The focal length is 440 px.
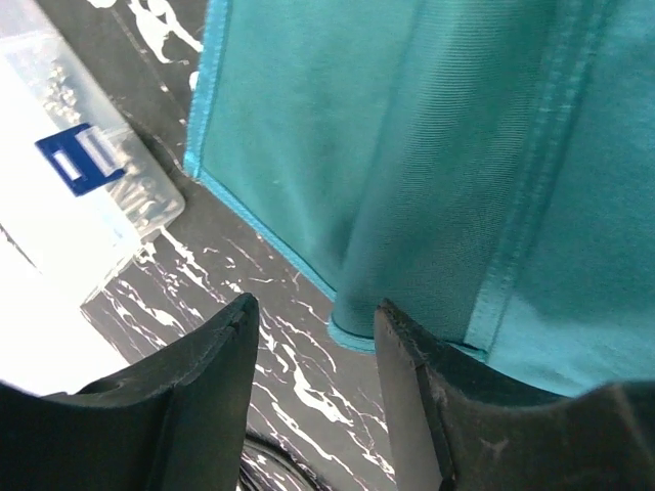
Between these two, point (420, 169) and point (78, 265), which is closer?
point (420, 169)

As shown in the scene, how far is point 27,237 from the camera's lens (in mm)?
261

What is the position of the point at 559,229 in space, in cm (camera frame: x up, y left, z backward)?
(0.4, -6.0, -11.6)

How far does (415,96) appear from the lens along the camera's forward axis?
0.362 ft

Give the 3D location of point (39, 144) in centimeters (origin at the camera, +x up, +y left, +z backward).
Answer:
(4.0, 11.4, -17.2)

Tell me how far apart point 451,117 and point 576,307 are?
6.5 centimetres

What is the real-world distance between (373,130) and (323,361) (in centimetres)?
13.0

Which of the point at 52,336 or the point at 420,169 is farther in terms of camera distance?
the point at 52,336

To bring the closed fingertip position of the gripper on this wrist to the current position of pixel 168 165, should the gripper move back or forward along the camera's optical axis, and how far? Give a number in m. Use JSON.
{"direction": "forward", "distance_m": 0.058}

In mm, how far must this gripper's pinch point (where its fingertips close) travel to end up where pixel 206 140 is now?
82

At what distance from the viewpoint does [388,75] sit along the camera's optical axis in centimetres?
11.9

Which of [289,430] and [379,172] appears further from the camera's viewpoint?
[289,430]

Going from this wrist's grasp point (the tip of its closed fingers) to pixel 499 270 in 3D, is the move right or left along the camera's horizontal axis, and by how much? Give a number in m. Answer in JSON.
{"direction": "right", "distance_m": 0.055}

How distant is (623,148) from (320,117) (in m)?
0.082

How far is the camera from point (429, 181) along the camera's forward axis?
119 mm

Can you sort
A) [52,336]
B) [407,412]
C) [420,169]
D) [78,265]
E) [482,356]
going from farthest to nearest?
[52,336] → [78,265] → [482,356] → [420,169] → [407,412]

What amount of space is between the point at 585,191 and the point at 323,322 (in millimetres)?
125

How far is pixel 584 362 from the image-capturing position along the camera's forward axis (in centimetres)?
13.2

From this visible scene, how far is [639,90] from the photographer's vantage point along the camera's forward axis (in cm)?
8.8

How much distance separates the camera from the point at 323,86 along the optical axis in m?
0.133

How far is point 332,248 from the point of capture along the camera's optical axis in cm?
16.9

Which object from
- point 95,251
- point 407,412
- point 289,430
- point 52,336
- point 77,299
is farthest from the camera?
point 52,336

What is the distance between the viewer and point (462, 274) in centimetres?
13.4

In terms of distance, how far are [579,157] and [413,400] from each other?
0.221ft

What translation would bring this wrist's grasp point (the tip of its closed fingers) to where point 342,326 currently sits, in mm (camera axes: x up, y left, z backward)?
(-11, -10, -14)

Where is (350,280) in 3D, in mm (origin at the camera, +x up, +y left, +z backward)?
(-12, -8, -151)

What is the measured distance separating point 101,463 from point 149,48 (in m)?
0.164
